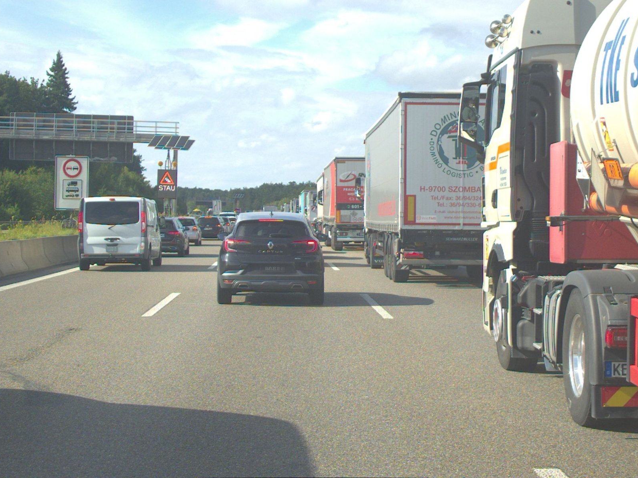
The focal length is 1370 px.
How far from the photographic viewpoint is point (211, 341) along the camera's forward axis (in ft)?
52.9

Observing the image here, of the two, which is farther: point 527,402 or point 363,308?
point 363,308

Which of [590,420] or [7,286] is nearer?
[590,420]

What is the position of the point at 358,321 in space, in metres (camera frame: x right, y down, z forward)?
(0.56, 1.16, 19.38)

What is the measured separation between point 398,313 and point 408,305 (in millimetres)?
2042

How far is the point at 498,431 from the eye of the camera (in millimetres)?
9642

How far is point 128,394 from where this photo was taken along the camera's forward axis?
1155cm

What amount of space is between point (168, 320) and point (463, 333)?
4.25 metres

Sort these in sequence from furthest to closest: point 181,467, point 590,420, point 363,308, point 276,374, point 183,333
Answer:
point 363,308
point 183,333
point 276,374
point 590,420
point 181,467

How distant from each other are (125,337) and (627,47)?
28.9 feet

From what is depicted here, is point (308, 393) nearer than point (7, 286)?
Yes

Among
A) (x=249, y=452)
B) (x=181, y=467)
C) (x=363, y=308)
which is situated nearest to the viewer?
(x=181, y=467)

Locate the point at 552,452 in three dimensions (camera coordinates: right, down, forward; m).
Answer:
(1.50, 1.37, 8.81)

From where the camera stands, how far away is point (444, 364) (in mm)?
13989

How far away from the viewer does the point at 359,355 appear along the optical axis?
14.9 meters

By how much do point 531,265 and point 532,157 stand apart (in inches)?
39.4

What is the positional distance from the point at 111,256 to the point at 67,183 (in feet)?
53.7

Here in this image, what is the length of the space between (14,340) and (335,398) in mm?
6306

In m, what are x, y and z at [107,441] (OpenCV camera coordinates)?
(-1.40, 1.34, 9.07)

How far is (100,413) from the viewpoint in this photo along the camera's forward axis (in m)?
10.4

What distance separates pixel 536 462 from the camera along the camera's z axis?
8440 mm

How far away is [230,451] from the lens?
8770 millimetres

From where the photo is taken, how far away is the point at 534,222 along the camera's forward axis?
12.6 m
